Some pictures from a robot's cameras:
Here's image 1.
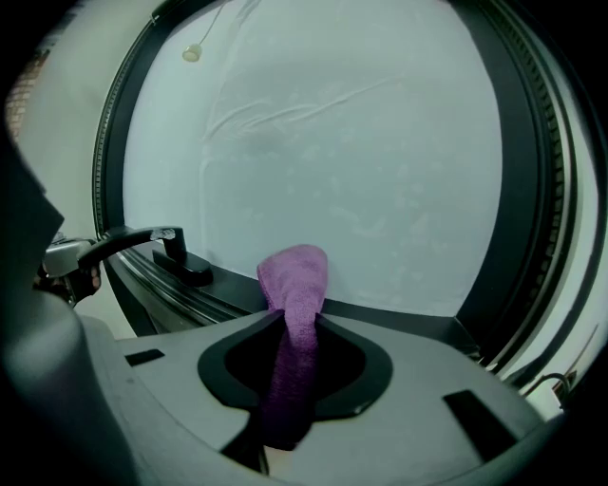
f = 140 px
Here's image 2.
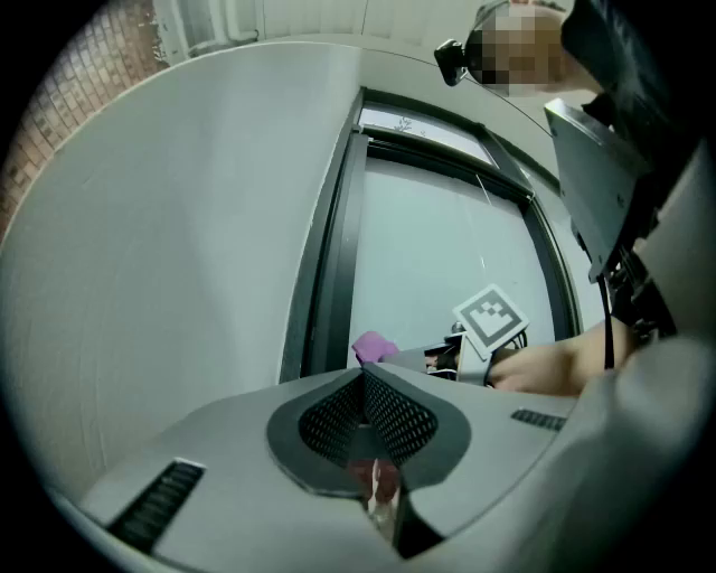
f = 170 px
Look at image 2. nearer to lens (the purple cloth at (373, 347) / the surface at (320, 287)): the purple cloth at (373, 347)
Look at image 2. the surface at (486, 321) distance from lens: 15.8 centimeters
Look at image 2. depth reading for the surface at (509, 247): 50.7 centimeters
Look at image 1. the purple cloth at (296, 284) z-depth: 10.7 centimeters
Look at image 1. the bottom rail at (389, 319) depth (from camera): 14.7 centimeters
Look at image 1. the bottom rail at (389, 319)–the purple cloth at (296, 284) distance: 13.2 centimeters
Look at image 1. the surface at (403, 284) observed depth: 14.2 centimeters
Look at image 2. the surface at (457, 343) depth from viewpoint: 17.3 centimeters
